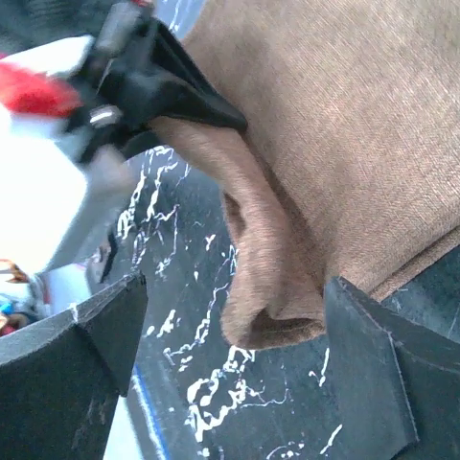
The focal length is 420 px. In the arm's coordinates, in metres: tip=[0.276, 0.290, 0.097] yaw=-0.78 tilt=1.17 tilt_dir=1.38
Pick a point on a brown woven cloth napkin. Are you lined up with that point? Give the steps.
Brown woven cloth napkin: at (424, 104)
Where the gripper would land if lowered vertically: (363, 271)
Error right in the picture ~ 0.031 m
Error up in the picture ~ 0.071 m
Picture right, in the arm's axes = (cos(yaw), sin(yaw)) = (cos(-0.78), sin(-0.78)) = (0.711, -0.703)
Picture up, in the arm's axes = (-sin(yaw), cos(yaw)) = (0.703, 0.711)
Move = error right * picture right + error up * picture up = 0.031 * (0.711, -0.703) + 0.071 * (0.703, 0.711) = (0.072, 0.029) m
New position = tip + move = (0.276, 0.290) + (0.072, 0.029) = (0.348, 0.319) m
Distance to move = sqrt(0.072**2 + 0.029**2) = 0.078 m
Lined up (within 0.02 m)? 0.078 >= 0.02, so no
